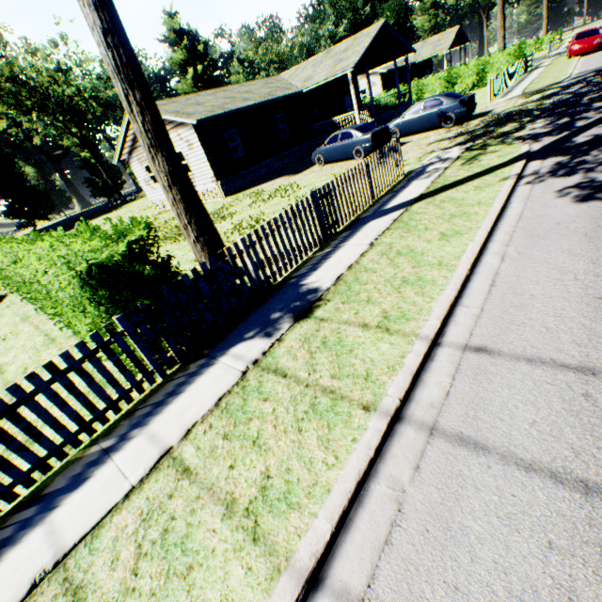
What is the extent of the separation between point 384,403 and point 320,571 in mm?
1509

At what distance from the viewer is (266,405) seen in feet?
12.0

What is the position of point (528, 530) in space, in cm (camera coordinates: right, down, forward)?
(158, 160, 210)

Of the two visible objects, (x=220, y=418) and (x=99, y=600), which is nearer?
(x=99, y=600)

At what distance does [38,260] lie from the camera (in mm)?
5441

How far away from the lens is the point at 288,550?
7.68ft

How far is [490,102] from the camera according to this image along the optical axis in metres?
18.4

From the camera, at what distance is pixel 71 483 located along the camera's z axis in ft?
11.8

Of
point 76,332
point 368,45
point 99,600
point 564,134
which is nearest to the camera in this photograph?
point 99,600

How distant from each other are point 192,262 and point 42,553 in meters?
8.03

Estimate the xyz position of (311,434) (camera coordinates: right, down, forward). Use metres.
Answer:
(0.11, 1.38, 3.13)

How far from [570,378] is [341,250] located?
4654 mm

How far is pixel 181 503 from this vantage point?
2936 mm

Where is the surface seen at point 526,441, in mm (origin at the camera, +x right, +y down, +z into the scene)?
(1916, 1196, 2561)

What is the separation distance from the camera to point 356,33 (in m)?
54.6

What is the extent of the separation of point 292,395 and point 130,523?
199 centimetres

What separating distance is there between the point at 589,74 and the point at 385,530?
24.8 metres

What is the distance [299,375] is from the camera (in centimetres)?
390

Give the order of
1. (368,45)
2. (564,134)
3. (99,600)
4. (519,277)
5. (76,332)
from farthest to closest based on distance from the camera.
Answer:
(368,45) → (564,134) → (76,332) → (519,277) → (99,600)

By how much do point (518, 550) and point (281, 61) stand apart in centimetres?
9217

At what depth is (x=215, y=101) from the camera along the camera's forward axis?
66.5 ft

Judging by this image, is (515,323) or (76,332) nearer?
(515,323)
